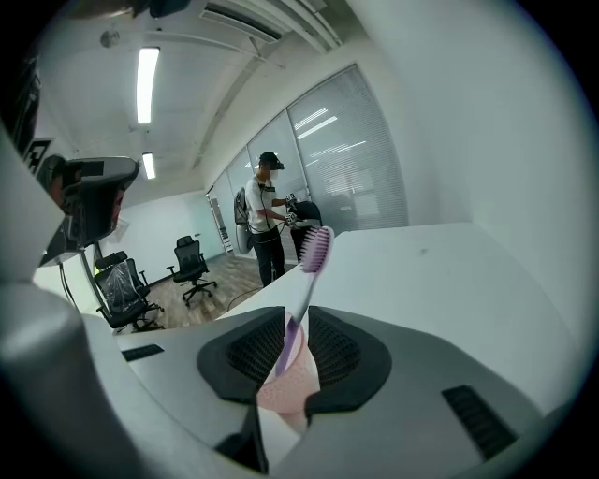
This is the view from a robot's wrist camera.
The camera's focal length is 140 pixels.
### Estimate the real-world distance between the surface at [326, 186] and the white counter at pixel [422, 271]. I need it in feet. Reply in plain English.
Looks like 5.1 ft.

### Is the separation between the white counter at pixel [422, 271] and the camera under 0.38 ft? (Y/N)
N.

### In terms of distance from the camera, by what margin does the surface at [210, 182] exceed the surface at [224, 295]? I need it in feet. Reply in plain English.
Looks like 6.1 ft.

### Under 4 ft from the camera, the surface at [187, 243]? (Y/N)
N.

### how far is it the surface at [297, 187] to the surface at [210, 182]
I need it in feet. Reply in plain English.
roughly 11.2 ft

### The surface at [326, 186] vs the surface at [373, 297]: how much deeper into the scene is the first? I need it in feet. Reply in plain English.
By about 4.6 ft.

